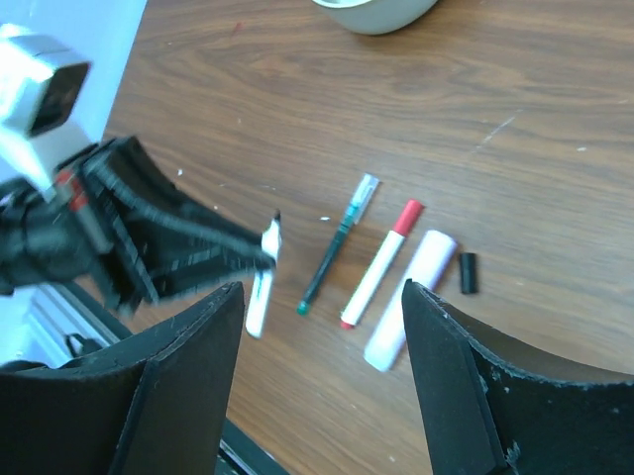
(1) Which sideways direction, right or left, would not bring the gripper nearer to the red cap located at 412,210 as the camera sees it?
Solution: left
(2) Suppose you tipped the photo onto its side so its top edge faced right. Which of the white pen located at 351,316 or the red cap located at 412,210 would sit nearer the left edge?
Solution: the white pen
